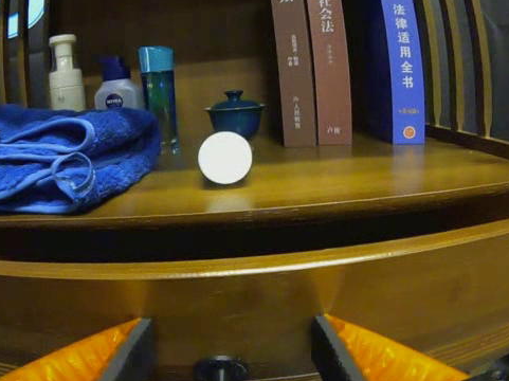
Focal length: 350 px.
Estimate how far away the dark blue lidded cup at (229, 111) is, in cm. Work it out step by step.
Real size ≈ 6.3 cm
Edges: (208, 107), (261, 119)
Apparent size = √((261 - 208)² + (119 - 107)²) = 54 px
Distance from the camera = focal length · real size / apparent size = 350 · 6.3 / 54 = 40.8 cm
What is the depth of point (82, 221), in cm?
18.8
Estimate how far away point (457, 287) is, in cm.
14.1
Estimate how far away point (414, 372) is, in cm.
8.4
